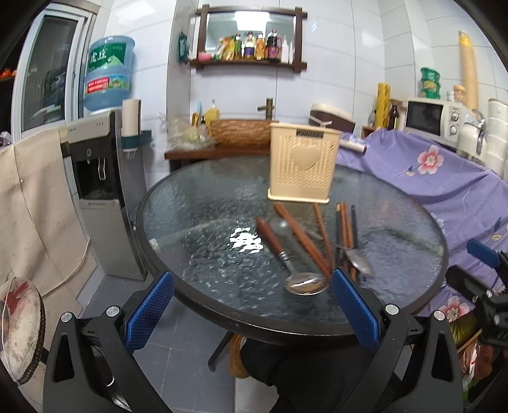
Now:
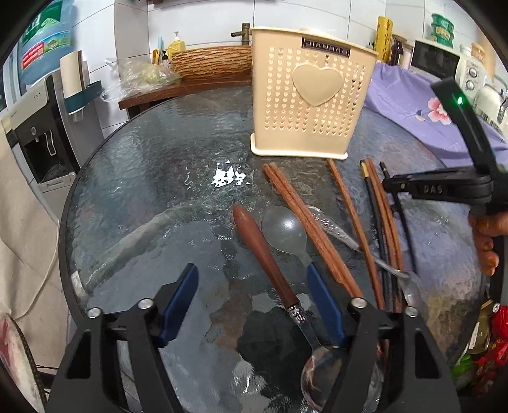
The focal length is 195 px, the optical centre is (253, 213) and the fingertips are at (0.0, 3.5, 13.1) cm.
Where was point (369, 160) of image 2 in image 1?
[344, 203]
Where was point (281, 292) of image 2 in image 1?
[276, 247]
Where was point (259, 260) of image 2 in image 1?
[266, 237]
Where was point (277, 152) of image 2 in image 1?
[284, 198]
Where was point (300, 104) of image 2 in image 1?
[296, 168]
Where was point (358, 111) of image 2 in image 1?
[333, 171]
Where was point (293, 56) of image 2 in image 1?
[292, 141]
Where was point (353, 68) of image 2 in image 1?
[325, 144]
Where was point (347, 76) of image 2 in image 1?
[322, 150]
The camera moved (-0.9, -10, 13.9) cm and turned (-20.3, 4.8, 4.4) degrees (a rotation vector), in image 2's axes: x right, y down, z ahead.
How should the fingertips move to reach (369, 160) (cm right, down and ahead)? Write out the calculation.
Match in image 1: (344, 203)
Lens distortion: too large to triangulate
Estimated depth ≈ 24.1 cm
Right of the camera ≈ 16.9 cm
Down from the camera ≈ -7.8 cm
Offset = (right, down, depth) - fingertips = (16.9, -7.8, 24.1) - (0.0, 3.5, 13.1) = (16.9, -11.3, 11.0) cm
Between the fingers? no
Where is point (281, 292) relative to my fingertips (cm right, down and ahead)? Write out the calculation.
Match in image 1: (276, 247)
Lens distortion: small
Without the rotation = (276, 247) rotated by (20.3, -4.8, -4.4) degrees = (259, 176)
Parallax in y = 176 - 292 = -116 px
Pixels from centre = 176 - 213 = -37 px
Depth = (focal length * move down - pixels from centre * move ahead) / parallax = (195 * (-10) - (-37) * 13.9) / (-116) = (-1950 - (-514.3)) / (-116) = -1435.7 / (-116) = 12.4 cm
Right of the camera ≈ 1.9 cm
Down from the camera ≈ 5.3 cm
Offset = (right, down, depth) - fingertips = (1.9, 5.3, 12.4) - (0.0, 3.5, 13.1) = (1.9, 1.8, -0.7) cm
Between the fingers? maybe
